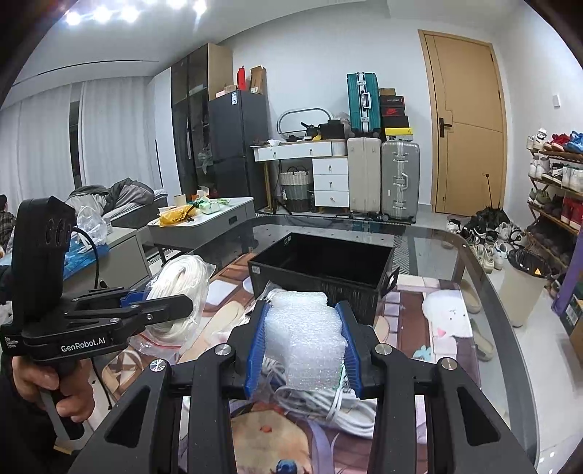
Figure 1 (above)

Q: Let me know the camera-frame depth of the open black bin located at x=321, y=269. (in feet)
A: 1.2 ft
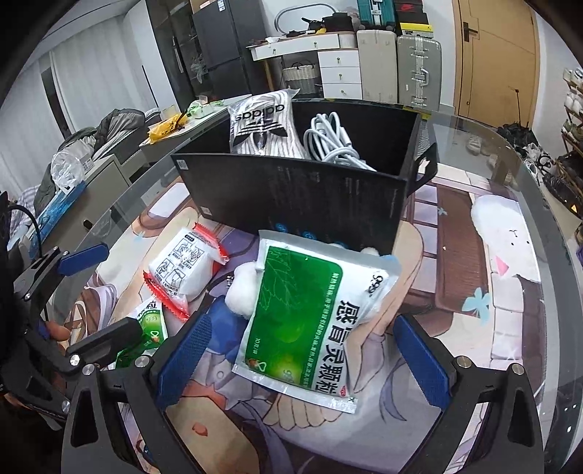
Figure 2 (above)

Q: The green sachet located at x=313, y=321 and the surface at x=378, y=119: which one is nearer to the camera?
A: The green sachet located at x=313, y=321
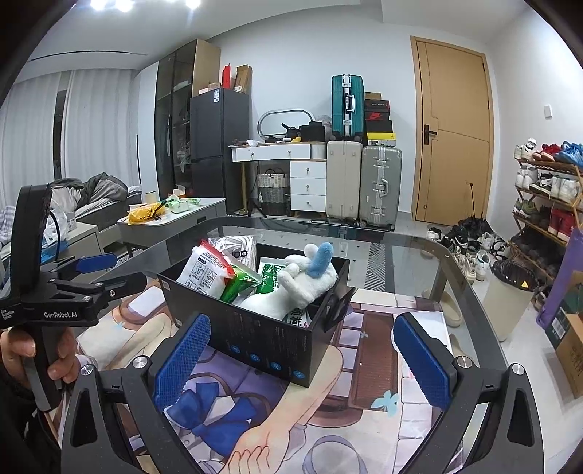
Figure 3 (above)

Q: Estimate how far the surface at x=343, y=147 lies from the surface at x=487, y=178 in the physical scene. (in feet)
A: 5.8 ft
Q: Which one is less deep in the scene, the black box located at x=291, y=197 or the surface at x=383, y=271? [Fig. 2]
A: The surface at x=383, y=271
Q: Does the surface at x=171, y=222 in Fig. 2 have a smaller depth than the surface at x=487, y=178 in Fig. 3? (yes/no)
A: Yes
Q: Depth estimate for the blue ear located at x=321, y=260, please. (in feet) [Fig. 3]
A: 0.6 ft
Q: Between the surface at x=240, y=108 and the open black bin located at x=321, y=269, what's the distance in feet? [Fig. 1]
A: 7.7 ft
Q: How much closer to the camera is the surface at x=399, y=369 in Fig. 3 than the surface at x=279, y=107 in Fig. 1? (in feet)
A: 6.8 ft
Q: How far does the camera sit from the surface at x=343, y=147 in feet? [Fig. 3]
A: 5.8 ft
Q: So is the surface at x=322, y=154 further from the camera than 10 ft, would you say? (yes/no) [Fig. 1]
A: No
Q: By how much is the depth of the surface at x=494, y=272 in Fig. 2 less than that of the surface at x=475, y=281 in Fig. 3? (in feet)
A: 3.3 ft
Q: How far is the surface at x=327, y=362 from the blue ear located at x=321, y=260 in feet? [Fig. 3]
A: 0.4 ft
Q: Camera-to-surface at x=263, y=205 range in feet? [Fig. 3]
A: 7.6 ft
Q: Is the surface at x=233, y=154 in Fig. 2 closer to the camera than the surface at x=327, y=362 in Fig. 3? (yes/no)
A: Yes
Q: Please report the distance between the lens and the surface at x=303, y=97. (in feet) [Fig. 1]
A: 7.0 ft
